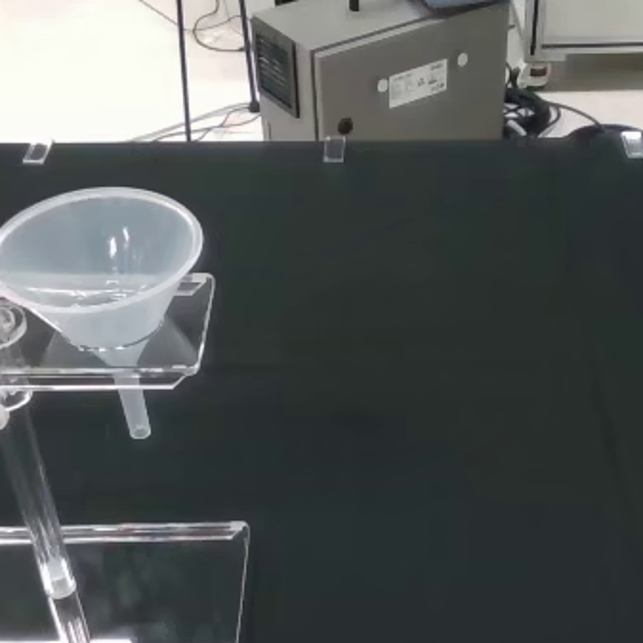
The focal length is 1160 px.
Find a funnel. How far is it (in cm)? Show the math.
Pixel: (94, 266)
Edge pixels: (29, 208), (169, 304)
Span in the image = √((169 − 29)² + (304 − 208)²) = 170 px
Real span ≈ 7.7 cm
Distance = focal length × real span / span in the image = 1160 × 7.7 / 170 = 52.5 cm
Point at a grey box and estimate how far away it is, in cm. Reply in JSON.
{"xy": [371, 65], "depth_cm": 169.8}
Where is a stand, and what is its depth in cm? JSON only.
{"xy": [27, 601], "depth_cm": 63.9}
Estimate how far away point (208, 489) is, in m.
0.71
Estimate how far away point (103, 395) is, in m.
0.78
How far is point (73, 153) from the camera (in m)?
1.03
